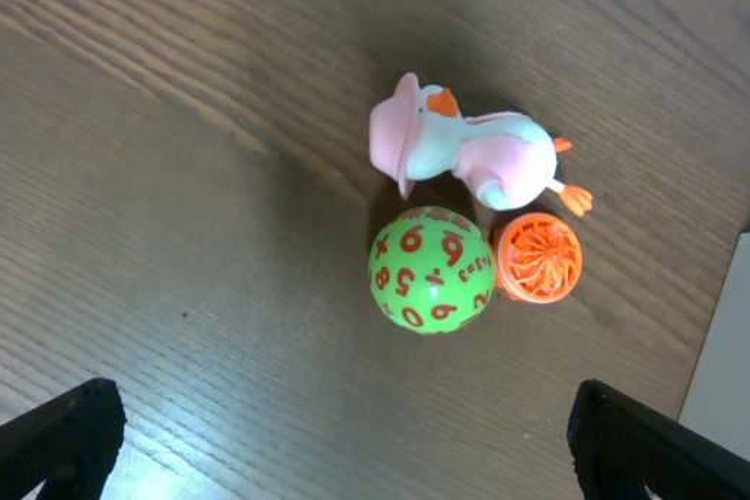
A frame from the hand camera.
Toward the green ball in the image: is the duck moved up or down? down
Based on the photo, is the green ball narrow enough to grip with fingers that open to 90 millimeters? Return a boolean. True
